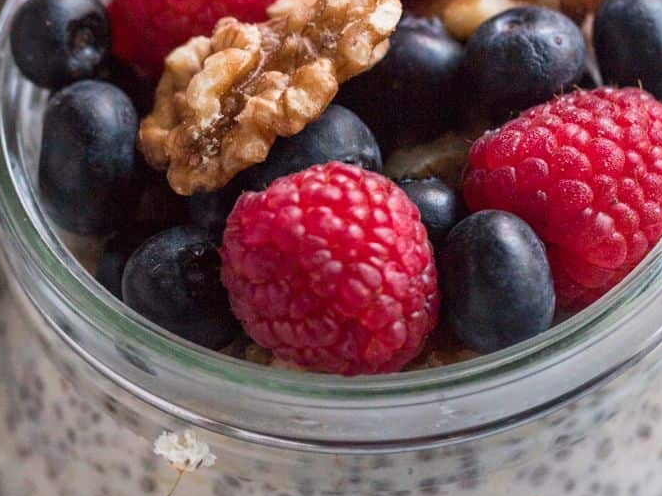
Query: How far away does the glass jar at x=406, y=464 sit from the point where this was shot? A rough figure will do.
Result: 32 centimeters
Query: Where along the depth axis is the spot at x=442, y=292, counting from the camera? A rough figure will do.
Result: 31 centimeters
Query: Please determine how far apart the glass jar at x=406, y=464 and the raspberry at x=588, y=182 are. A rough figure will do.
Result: 4 centimeters
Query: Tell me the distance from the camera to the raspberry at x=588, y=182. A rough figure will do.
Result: 31 centimeters
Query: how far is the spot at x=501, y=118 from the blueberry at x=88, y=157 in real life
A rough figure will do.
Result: 5 centimeters
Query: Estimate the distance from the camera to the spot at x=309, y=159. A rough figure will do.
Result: 32 centimeters
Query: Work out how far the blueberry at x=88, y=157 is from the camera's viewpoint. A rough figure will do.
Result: 32 centimeters
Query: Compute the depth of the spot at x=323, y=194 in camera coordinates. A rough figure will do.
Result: 31 centimeters
